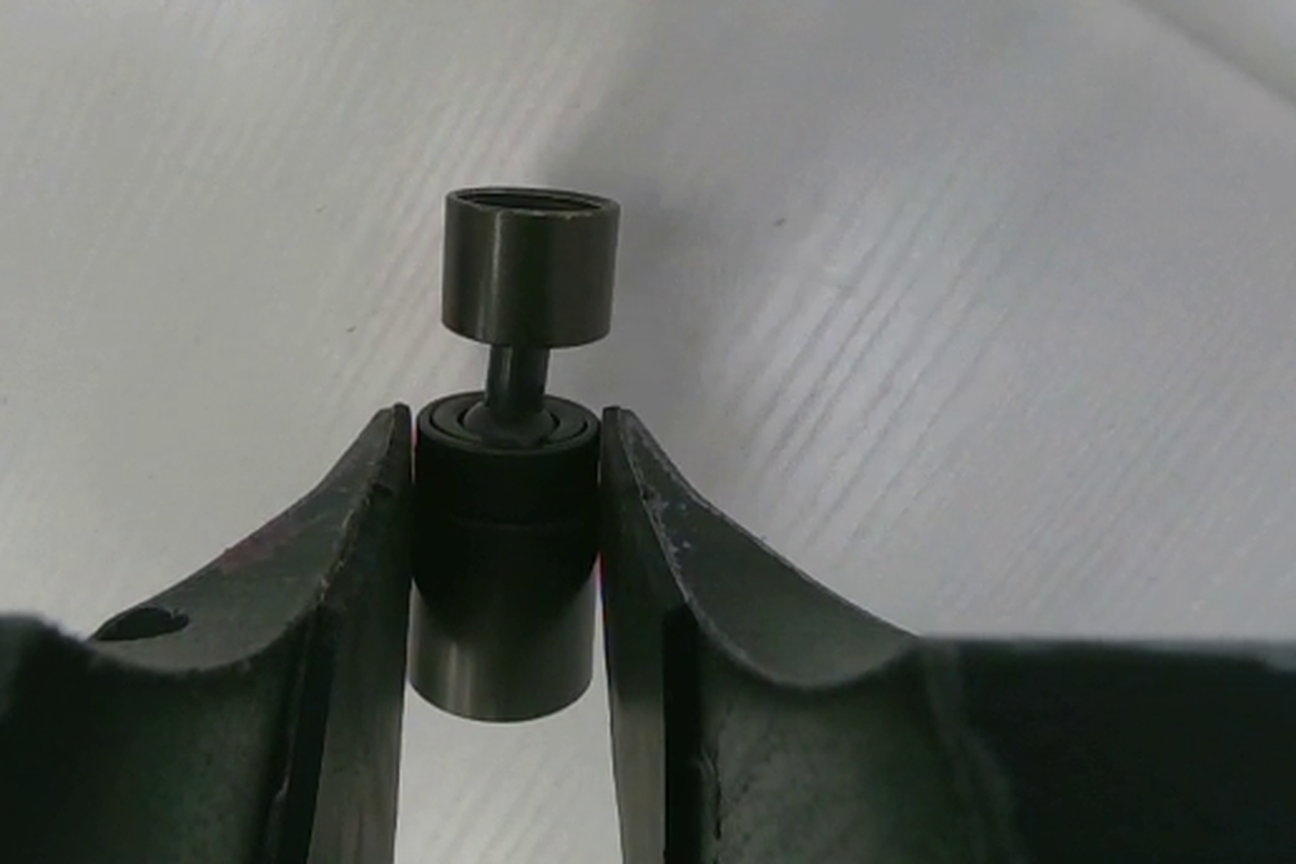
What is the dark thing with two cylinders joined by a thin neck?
It looks like a dark metal swivel or ball-joint fitting.

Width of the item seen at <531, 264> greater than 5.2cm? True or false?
False.

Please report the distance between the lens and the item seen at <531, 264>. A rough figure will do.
13cm.

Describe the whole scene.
Two dark, worn gripper jaws reach up from the bottom of the view, with a dark metal jointed fitting between them. Behind them is a pale grey surface with faint wood-like streaks and a soft shadow. Nothing else stands out on the surface.

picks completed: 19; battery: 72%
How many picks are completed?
19 picks

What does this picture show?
A gripper's two dark jaws are on either side of a dark metal fitting made of two cylinders joined by a thin neck, above a pale surface.

